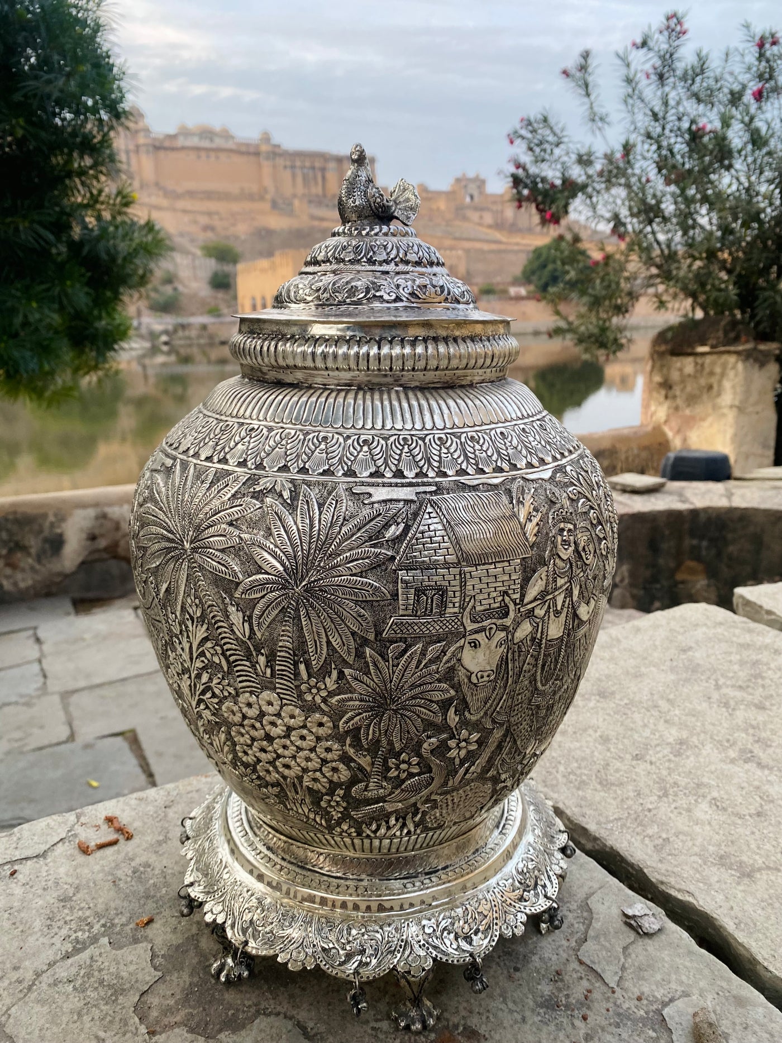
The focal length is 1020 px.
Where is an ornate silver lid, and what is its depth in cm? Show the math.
Position in the image: (375, 306)
Endpoints: (241, 315), (508, 319)
Size in pixels = √((508 - 241)² + (319 - 315)²) = 267 px
Physical size ≈ 14.3 cm
Depth = focal length · physical size / size in pixels = 1020 · 14.3 / 267 = 54.6 cm
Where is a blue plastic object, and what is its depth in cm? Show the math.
Position in the image: (696, 466)
Endpoints: (660, 467), (730, 466)
Size in pixels = √((730 - 660)² + (467 - 466)²) = 70 px
Physical size ≈ 11.7 cm
Depth = focal length · physical size / size in pixels = 1020 · 11.7 / 70 = 170.5 cm
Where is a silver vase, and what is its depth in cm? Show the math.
Position in the image: (375, 615)
Endpoints: (356, 1010), (362, 152)
Size in pixels = √((362 - 356)² + (1010 - 152)²) = 858 px
Physical size ≈ 45.0 cm
Depth = focal length · physical size / size in pixels = 1020 · 45.0 / 858 = 53.5 cm
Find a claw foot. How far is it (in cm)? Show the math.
Position in the image: (415, 1003)
Endpoints: (410, 975), (417, 1032)
Size in pixels = √((417 - 410)² + (1032 - 975)²) = 57 px
Physical size ≈ 3.2 cm
Depth = focal length · physical size / size in pixels = 1020 · 3.2 / 57 = 57.3 cm
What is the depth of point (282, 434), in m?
0.52
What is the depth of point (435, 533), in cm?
49.5
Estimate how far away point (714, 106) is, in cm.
200.6
